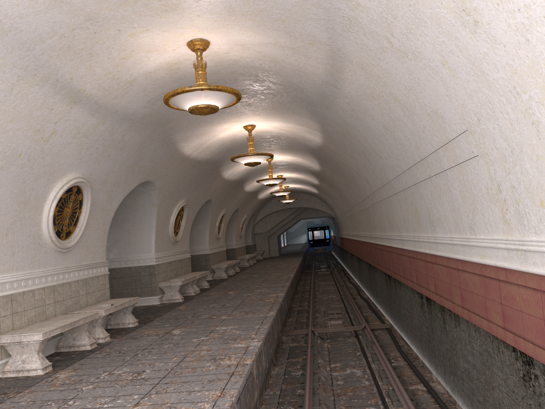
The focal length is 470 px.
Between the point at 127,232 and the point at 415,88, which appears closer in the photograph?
the point at 415,88

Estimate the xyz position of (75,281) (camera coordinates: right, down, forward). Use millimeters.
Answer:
(-3249, 1276, 7776)

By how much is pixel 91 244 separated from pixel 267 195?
60.5 ft

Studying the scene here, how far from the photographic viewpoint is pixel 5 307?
600 centimetres

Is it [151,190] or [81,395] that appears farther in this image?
[151,190]

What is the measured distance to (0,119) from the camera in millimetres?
5278

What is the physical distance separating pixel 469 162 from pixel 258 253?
2592cm

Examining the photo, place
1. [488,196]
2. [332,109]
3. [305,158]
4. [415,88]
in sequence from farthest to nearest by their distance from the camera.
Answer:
[305,158] → [332,109] → [415,88] → [488,196]

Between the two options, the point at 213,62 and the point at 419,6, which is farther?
the point at 213,62

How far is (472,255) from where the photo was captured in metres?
4.83

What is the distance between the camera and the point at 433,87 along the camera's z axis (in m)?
4.29

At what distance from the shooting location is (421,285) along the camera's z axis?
7439mm

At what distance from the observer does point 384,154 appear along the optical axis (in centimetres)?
759

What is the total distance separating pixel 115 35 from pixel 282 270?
1459 cm

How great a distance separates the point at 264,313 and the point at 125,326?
255 centimetres

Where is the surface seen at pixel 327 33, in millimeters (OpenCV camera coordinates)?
(597, -1848, 5113)

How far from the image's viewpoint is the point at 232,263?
18975mm

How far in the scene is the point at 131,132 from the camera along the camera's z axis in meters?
8.10

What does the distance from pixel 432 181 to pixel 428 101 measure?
4.77 ft

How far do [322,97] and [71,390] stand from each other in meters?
5.37

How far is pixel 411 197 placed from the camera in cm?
722

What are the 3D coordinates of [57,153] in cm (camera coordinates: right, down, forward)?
(-301, -72, 661)

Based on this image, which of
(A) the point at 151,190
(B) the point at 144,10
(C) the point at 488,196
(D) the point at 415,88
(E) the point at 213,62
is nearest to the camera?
(C) the point at 488,196
